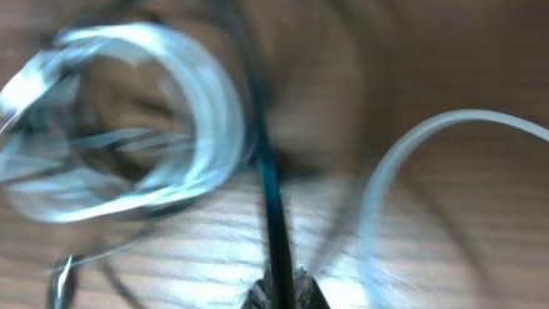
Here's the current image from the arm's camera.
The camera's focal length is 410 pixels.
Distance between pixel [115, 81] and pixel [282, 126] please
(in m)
approx. 0.070 m
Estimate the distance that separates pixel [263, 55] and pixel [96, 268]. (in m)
approx. 0.113 m
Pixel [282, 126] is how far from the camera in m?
approx. 0.150 m
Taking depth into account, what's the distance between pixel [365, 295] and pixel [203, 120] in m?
approx. 0.089 m
